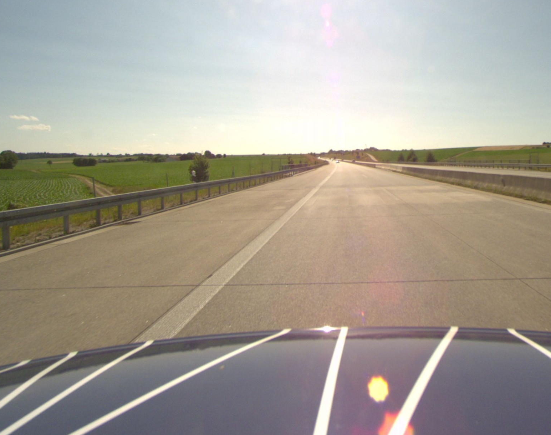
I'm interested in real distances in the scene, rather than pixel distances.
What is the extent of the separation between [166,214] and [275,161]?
1142 inches

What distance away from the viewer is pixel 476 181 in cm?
1484

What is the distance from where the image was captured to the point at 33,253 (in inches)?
313

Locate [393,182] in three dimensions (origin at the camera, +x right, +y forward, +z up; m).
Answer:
(7.95, 20.64, 2.22)

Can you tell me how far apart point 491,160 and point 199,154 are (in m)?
40.5

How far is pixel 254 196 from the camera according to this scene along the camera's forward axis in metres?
17.3

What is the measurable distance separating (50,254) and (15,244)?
1.53 metres

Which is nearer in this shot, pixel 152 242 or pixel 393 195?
pixel 152 242

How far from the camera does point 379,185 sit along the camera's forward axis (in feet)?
62.5

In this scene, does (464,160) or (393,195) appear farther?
(464,160)

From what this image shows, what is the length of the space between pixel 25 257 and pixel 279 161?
3398 cm

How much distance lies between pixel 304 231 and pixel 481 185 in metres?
11.2

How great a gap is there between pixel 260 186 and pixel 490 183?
15652 millimetres

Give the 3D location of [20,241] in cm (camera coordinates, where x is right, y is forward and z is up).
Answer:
(-576, 925, -43)

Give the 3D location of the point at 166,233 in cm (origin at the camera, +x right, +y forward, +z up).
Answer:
(-260, 910, -32)

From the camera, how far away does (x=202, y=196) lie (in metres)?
17.6

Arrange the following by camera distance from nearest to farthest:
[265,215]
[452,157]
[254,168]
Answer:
[265,215], [254,168], [452,157]

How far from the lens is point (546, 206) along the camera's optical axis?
8.74 m

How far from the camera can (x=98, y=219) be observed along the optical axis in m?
11.7

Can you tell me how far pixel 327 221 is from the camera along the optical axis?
29.5 feet

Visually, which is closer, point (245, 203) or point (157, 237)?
point (157, 237)

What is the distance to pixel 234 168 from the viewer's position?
26.9 m

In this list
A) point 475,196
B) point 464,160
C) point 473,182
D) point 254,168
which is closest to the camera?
point 475,196
